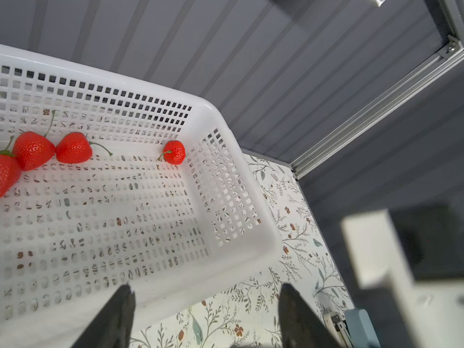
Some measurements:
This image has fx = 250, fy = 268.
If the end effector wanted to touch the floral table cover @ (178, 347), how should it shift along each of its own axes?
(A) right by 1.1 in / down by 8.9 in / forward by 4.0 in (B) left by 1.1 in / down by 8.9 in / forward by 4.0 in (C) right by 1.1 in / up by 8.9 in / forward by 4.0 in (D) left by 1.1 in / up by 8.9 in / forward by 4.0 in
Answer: B
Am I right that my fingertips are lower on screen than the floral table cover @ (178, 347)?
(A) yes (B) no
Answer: B
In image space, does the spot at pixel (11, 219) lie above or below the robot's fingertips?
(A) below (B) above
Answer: B
